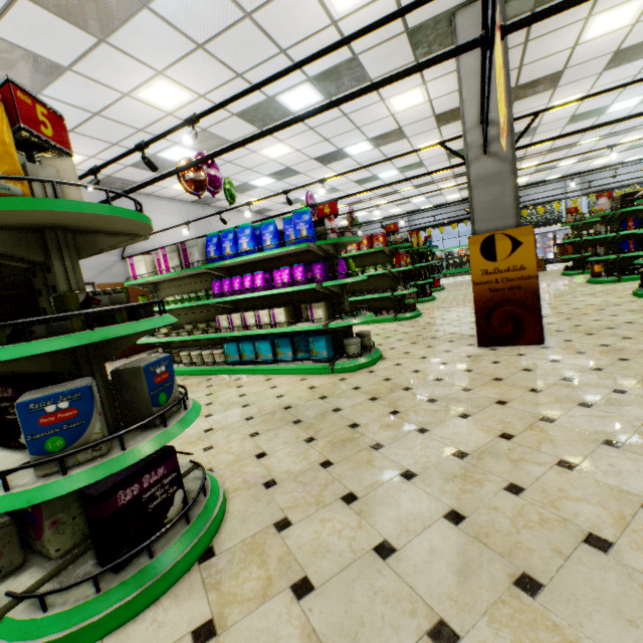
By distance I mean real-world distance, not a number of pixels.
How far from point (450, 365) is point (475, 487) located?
8.13ft

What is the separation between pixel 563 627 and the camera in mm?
1195

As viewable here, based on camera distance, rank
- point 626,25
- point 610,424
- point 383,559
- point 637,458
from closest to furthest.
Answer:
point 383,559 → point 637,458 → point 610,424 → point 626,25

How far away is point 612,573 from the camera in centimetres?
136

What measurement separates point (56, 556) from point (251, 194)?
491 inches

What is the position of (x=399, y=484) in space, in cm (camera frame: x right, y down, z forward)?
(51, 107, 212)

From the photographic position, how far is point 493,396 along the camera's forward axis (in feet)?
10.4

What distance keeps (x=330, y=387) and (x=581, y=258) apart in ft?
42.5

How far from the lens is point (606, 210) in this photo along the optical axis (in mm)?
8797

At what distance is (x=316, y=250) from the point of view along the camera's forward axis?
4.70 meters

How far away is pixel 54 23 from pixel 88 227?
439 cm

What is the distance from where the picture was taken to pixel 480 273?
191 inches

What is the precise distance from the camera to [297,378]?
4.80m

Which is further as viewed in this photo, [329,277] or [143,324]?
[329,277]

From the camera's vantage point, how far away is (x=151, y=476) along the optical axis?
177 cm

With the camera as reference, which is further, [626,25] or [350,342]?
[626,25]

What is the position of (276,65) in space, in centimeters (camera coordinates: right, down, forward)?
(-75, -428, 539)

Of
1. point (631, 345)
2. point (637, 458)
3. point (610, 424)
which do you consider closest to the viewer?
point (637, 458)

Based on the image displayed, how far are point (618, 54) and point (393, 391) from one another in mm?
8898

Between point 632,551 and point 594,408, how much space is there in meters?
1.53

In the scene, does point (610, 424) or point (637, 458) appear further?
point (610, 424)

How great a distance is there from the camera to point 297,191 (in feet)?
43.0

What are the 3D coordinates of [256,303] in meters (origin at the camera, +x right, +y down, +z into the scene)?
(-1.17, -0.32, 5.82)
